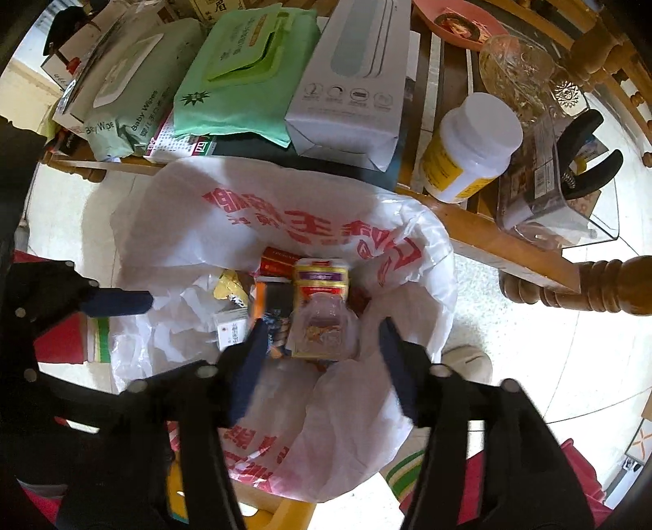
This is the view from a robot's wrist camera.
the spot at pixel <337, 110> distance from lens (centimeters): 11.9
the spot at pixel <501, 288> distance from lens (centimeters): 33.0
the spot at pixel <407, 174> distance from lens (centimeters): 17.7
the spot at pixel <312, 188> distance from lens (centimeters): 14.0
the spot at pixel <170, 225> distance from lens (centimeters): 17.0
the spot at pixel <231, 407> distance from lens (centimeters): 6.5
